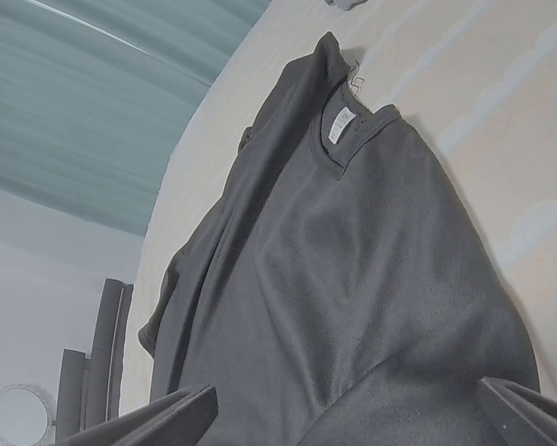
### The surface at [171, 36] is it farther from camera than the surface at [526, 207]?
yes

### Given the surface at [221, 363] and the surface at [485, 154], return the one farther from the camera.
the surface at [221, 363]

### Say how much deeper the surface at [434, 38] sits than the surface at [529, 106].
about 8 centimeters

### From this vantage point, how far off is the surface at [430, 429]?
about 9 centimeters

### How far does the surface at [221, 363] sit from the surface at [485, 154]?
about 29 centimeters

